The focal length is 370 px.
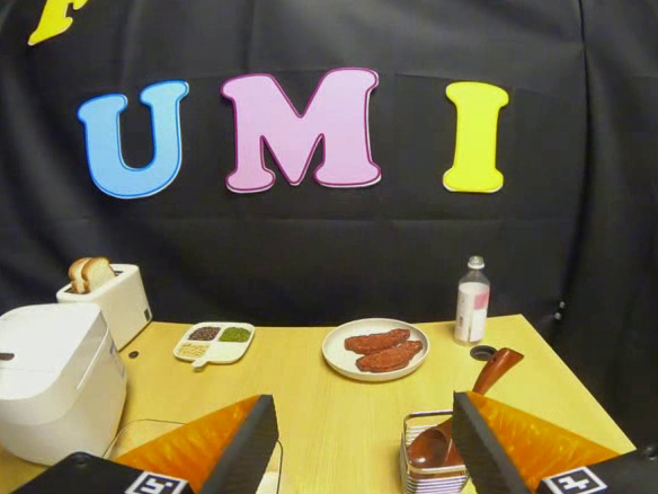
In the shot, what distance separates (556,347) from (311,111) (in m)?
1.05

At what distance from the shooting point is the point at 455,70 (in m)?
0.74

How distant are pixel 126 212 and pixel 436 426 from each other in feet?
2.80

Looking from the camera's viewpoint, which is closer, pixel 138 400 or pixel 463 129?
pixel 138 400

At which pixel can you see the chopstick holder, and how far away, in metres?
[426, 475], 0.301 metres

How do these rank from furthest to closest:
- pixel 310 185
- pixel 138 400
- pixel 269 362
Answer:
pixel 310 185 → pixel 269 362 → pixel 138 400

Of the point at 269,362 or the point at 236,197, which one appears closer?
the point at 269,362

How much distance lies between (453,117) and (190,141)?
62.6 centimetres

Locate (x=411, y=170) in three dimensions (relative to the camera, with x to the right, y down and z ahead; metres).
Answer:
(0.191, -0.201, 0.806)

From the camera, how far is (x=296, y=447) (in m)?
0.44

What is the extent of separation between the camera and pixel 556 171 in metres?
0.81

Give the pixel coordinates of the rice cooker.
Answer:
(36, 377)

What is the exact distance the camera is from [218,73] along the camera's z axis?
0.72 m

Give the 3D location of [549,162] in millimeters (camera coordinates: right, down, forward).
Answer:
(582, -255, 806)

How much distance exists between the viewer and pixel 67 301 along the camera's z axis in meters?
0.60

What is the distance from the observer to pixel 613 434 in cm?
33.4

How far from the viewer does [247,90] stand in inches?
28.93

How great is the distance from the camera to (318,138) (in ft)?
2.55

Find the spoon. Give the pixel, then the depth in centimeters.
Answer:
(492, 372), 34.2 centimeters

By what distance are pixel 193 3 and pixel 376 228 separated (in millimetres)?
812
